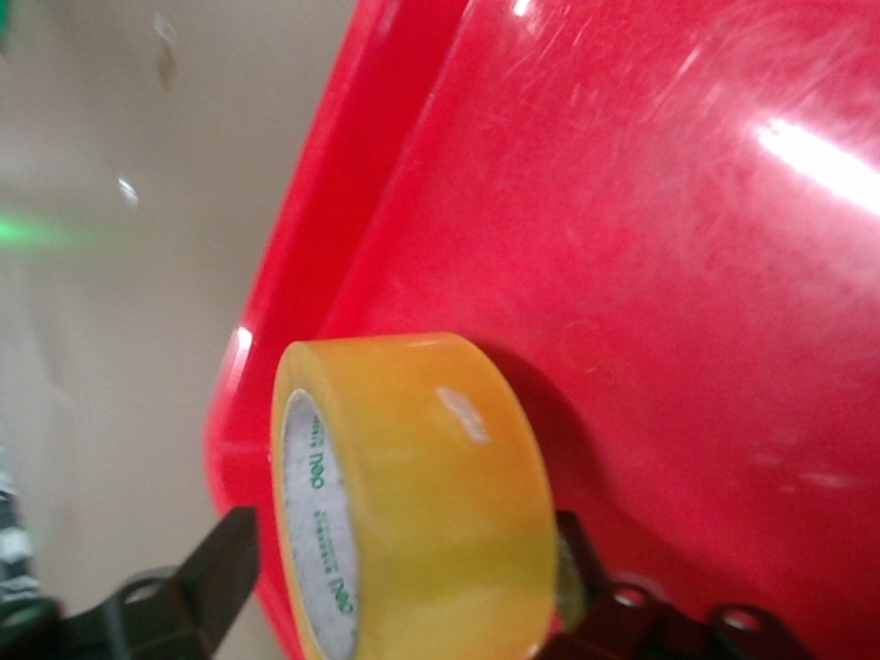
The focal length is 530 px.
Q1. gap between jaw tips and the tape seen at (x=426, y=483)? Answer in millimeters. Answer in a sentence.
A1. Distance from the claw tips to the tape seen at (x=426, y=483) is estimated at 49 mm.

